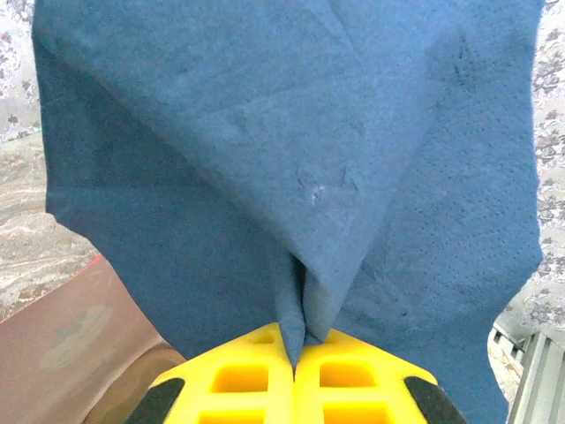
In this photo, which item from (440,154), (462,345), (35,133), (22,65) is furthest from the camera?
(35,133)

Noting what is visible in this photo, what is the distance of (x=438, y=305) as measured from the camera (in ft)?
0.309

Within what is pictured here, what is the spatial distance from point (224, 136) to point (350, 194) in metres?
0.024

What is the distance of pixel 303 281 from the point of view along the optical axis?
0.067 m

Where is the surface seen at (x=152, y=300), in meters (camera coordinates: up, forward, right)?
(-0.028, 0.109, -0.042)

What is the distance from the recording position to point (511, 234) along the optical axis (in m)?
0.087

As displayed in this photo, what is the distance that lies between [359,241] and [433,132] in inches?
1.18

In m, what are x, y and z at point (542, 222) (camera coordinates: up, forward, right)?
(-0.013, 0.459, 0.342)

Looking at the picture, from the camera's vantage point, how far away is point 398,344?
0.098 meters

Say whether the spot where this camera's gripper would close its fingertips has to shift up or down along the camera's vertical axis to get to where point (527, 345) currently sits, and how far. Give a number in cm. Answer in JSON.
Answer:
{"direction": "down", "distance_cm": 17.0}

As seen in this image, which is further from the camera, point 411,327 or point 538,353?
point 538,353

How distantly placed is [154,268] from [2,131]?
0.529 m

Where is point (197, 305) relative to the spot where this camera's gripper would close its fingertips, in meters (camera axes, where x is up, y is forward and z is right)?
(0.007, 0.012, -0.028)

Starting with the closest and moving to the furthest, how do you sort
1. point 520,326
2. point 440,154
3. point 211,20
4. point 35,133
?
point 211,20 < point 440,154 < point 35,133 < point 520,326

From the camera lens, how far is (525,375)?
47.9 cm

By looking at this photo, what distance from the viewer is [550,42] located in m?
0.371

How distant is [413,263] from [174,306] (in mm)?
72

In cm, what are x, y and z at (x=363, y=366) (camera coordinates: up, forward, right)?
(-3.1, 6.9, 1.5)

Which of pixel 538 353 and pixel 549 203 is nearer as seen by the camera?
pixel 549 203

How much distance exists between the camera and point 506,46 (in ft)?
0.240

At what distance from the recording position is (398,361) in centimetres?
6.8

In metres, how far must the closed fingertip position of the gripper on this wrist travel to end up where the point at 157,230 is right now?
0.047

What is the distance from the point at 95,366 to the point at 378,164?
0.250 meters

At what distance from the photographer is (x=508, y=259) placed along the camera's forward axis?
0.292ft

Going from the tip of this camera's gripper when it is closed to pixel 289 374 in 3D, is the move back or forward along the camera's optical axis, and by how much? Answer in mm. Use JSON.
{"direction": "back", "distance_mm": 29}

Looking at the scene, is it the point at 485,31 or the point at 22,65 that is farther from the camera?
the point at 22,65

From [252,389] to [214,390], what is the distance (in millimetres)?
11
